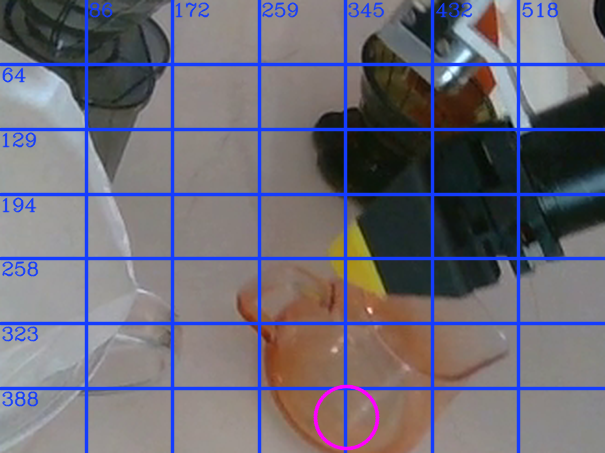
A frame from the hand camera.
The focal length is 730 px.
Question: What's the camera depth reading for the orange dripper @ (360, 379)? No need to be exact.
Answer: about 41 centimeters

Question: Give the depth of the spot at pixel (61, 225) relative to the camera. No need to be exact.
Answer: about 15 centimeters

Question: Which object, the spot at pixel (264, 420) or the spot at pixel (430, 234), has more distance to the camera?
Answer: the spot at pixel (264, 420)

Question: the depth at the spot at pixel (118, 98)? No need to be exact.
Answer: about 32 centimeters

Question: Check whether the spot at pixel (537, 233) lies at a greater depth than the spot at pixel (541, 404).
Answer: no

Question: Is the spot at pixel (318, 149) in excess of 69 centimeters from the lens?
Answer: no

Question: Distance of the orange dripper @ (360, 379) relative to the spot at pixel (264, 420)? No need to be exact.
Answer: about 7 centimeters

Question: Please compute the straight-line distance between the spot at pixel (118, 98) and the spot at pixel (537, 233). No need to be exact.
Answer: about 18 centimeters

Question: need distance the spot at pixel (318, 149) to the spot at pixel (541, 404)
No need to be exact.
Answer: about 23 centimeters

